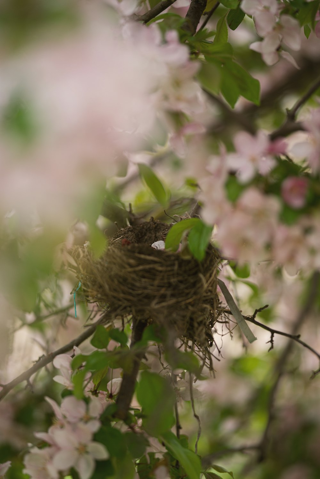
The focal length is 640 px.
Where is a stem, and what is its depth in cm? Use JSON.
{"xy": [132, 373], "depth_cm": 52.9}
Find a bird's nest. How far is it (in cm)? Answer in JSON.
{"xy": [153, 282], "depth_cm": 53.2}
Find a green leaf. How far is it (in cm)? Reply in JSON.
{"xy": [156, 403], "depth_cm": 48.6}
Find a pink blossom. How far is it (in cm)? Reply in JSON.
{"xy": [250, 155], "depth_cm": 43.7}
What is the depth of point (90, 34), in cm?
35.6
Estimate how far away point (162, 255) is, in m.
0.549
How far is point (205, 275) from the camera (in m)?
0.542
